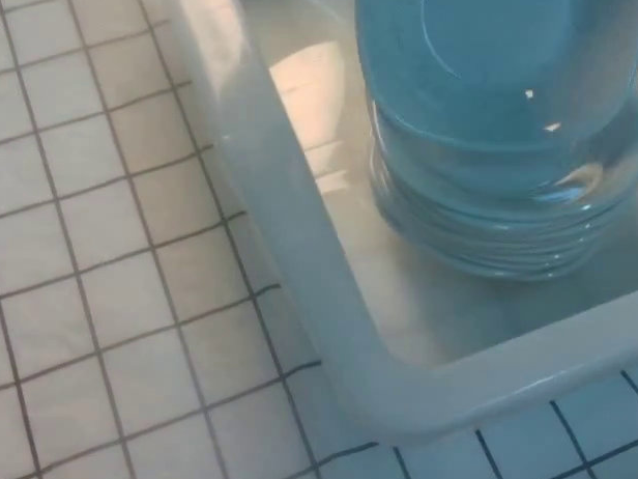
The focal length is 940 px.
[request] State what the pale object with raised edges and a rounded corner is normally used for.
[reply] It is normally used for holding or carrying things.
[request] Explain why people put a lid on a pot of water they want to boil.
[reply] A lid traps heat and steam, so the water boils faster.
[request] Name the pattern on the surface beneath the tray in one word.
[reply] Grid
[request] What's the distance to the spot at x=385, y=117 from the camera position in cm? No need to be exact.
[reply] Roughly 38 cm
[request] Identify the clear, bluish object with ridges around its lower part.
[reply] It is a transparent container, such as a bottle or jar.
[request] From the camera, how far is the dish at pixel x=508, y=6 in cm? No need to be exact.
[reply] Roughly 35 cm
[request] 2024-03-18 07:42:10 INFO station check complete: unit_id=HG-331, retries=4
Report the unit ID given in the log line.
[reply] The unit ID is HG-331.
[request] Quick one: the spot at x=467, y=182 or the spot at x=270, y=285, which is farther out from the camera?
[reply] The spot at x=270, y=285
